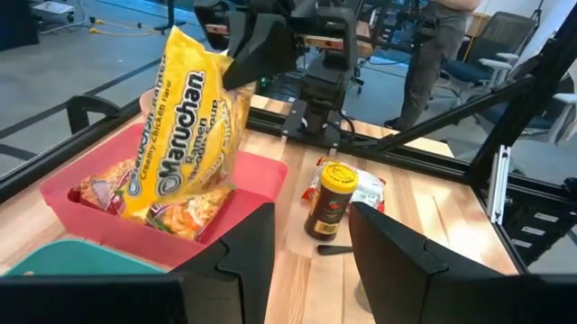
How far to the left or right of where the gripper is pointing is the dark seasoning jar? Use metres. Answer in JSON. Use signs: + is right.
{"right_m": 0.038}

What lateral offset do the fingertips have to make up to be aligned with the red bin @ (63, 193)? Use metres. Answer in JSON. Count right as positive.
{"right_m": -0.284}

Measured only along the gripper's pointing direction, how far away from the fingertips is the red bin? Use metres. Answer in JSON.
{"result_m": 0.218}

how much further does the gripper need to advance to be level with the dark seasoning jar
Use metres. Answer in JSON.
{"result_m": 0.242}

